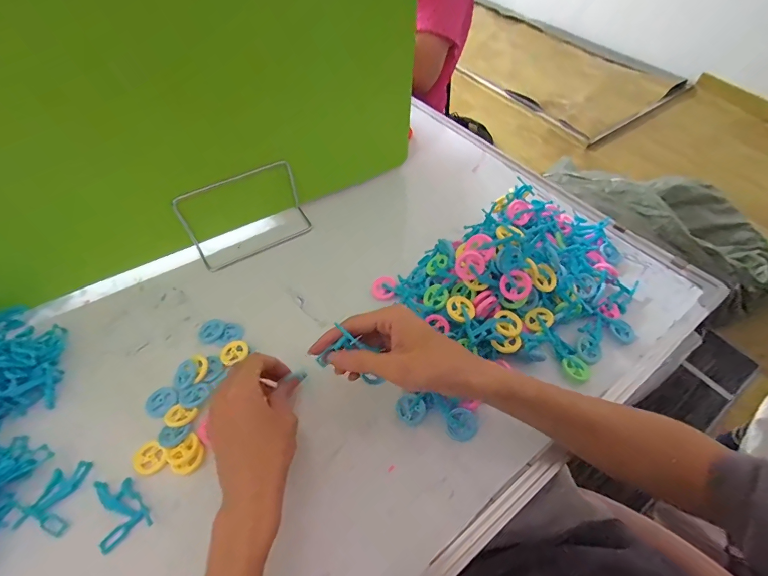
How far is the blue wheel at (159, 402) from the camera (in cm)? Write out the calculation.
Endpoints: (148, 414), (174, 389)
Actual size: about 3.6 cm
Size in pixels = sqrt((174 - 148)^2 + (414 - 389)^2) = 36 px
Focal length: about 390 px
Distance from the camera = focal length * actual size / size in pixels = 390 * 3.6 / 36 = 39.0 cm
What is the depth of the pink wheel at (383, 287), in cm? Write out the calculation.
Endpoints: (372, 284), (396, 284)
Actual size: about 2.9 cm
Size in pixels = 396 - 372 = 24 px
Distance from the camera = focal length * actual size / size in pixels = 390 * 2.9 / 24 = 47.1 cm
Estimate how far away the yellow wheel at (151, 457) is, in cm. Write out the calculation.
Endpoints: (136, 471), (162, 447)
Actual size: about 3.3 cm
Size in pixels = sqrt((162 - 136)^2 + (471 - 447)^2) = 35 px
Distance from the camera = focal length * actual size / size in pixels = 390 * 3.3 / 35 = 36.8 cm
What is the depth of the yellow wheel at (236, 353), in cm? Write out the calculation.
Endpoints: (221, 361), (246, 343)
Actual size: about 3.4 cm
Size in pixels = sqrt((246 - 221)^2 + (361 - 343)^2) = 31 px
Distance from the camera = focal length * actual size / size in pixels = 390 * 3.4 / 31 = 42.8 cm
